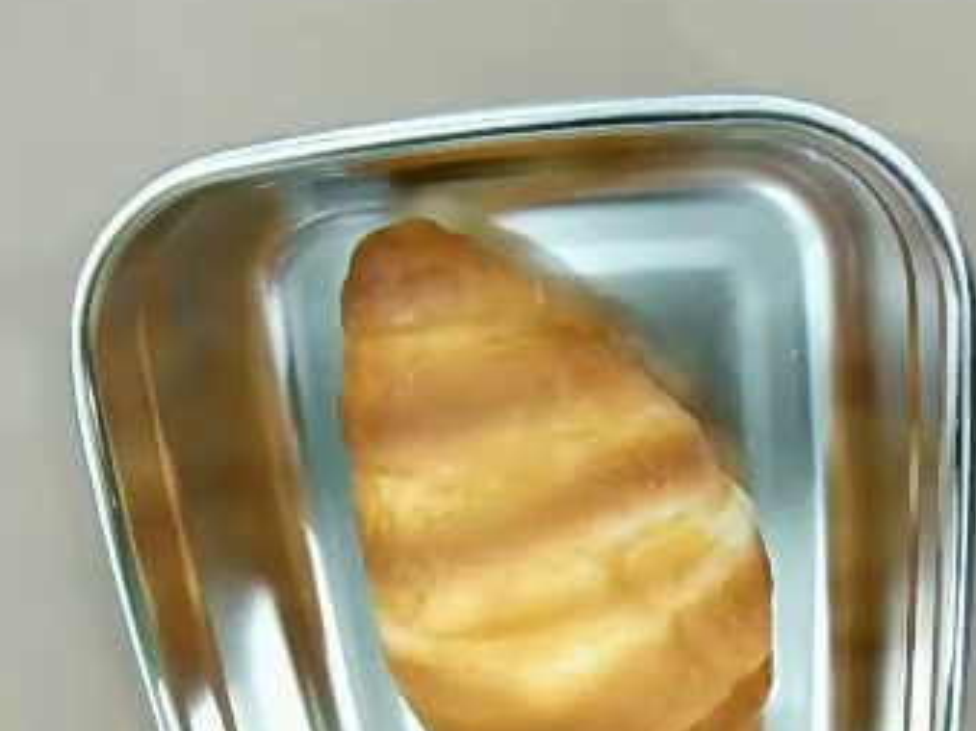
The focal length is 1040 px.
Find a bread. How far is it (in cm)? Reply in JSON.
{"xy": [550, 567], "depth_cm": 15.6}
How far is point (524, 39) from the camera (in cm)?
17.3
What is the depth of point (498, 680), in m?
0.158
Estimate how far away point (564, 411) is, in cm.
15.7
